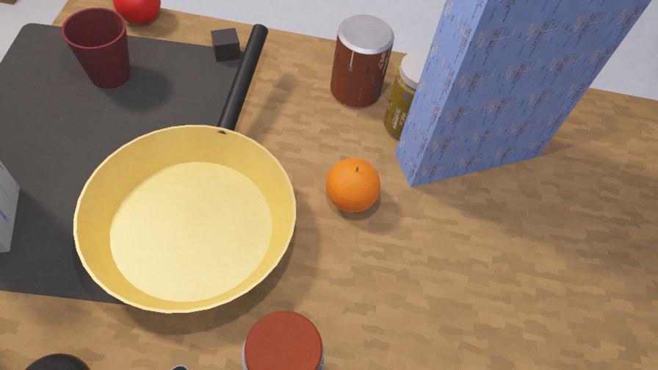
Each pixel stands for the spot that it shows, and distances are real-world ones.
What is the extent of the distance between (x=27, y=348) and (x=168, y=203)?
8.17 inches

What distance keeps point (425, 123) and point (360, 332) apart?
0.804ft

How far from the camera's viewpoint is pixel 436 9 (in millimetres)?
2364

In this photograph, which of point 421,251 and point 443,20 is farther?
point 421,251

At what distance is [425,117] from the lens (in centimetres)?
60.0

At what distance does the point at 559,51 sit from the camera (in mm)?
537

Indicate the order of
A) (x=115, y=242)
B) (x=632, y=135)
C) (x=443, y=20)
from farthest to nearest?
(x=632, y=135)
(x=115, y=242)
(x=443, y=20)

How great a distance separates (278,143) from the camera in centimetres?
70.5

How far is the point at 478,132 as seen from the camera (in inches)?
24.53

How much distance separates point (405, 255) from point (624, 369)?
26.8cm

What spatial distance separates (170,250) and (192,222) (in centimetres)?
4.2

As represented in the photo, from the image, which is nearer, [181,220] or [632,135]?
[181,220]

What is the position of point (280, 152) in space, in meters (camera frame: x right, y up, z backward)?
(-0.064, 0.043, -0.697)

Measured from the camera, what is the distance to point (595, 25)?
1.708 ft

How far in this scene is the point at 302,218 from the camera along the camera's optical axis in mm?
646

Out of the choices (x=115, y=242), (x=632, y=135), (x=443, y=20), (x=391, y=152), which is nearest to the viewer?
(x=443, y=20)

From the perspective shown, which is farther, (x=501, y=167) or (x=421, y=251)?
(x=501, y=167)

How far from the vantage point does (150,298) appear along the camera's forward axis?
0.559m

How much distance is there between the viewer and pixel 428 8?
7.756 feet

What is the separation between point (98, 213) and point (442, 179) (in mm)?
425

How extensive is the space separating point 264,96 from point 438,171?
0.267m

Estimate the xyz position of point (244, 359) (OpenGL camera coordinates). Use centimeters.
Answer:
(-7.3, -15.1, -45.6)

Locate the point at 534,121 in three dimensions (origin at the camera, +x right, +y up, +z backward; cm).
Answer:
(25.1, 7.8, -64.4)
